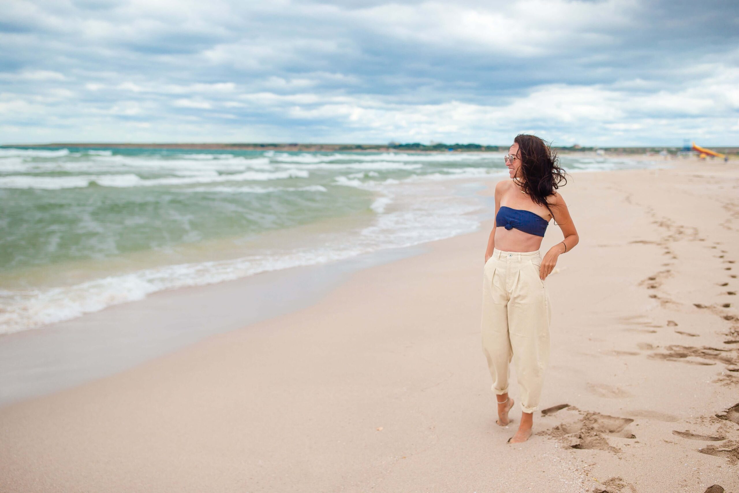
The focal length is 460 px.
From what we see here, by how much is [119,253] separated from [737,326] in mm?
9407

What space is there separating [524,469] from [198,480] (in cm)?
185

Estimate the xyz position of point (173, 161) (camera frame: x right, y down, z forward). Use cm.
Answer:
(-2028, -883, 4750)

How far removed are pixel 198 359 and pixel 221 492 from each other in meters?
1.93

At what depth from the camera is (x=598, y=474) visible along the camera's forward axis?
236 cm

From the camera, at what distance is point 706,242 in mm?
7309

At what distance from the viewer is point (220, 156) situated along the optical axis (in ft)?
199

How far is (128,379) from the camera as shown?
4.00 metres

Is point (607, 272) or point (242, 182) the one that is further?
point (242, 182)

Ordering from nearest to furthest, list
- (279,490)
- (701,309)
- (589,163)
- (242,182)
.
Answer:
(279,490) < (701,309) < (242,182) < (589,163)

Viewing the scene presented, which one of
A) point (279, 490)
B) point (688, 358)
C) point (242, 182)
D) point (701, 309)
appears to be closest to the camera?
point (279, 490)

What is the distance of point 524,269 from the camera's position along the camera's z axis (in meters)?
2.55

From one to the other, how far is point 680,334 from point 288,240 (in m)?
7.80

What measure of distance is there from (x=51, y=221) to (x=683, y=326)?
14.0 meters

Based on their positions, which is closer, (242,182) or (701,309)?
(701,309)

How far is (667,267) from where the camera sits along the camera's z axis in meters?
6.10

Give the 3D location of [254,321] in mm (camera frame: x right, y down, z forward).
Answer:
(-1333, 871, 5297)

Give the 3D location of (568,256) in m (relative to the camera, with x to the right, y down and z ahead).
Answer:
(3.16, 0.16, 7.29)

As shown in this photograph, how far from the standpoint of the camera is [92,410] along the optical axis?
3.53 metres

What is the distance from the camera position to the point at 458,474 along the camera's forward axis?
2.53 meters

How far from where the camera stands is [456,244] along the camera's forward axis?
373 inches

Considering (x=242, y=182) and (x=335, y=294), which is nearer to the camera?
(x=335, y=294)

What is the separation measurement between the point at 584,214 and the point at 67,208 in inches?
617
